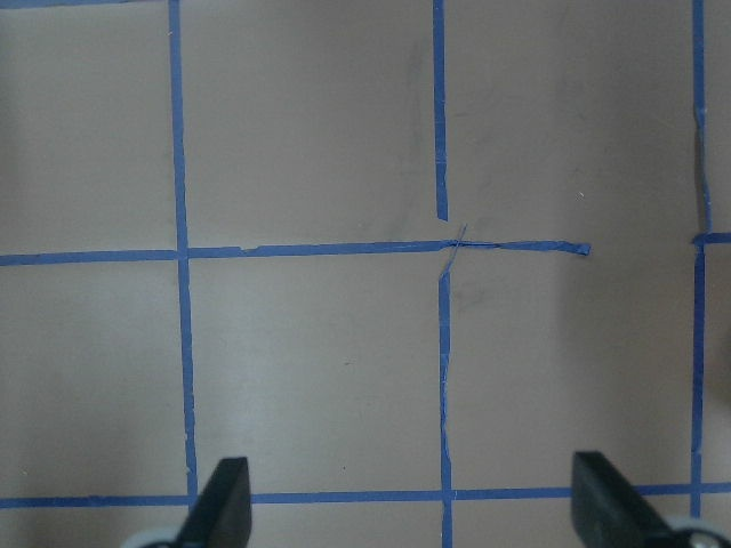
Q1. What depth would a depth sensor at the camera report for the spot at pixel <521, 295>? A rough figure will do.
A1. about 0.50 m

Q2. What is the distance between the camera and the spot at pixel <358, 57>? A rough figure will do.
A2. about 0.49 m

Q3. Looking at this photo, what's the depth of the spot at pixel <456, 379>? A rough figure will do.
A3. about 0.51 m

Q4. In three-dimensional space, how far apart are the spot at pixel <210, 425> and the spot at pixel <648, 364>? A rough figure will do.
A4. about 0.42 m

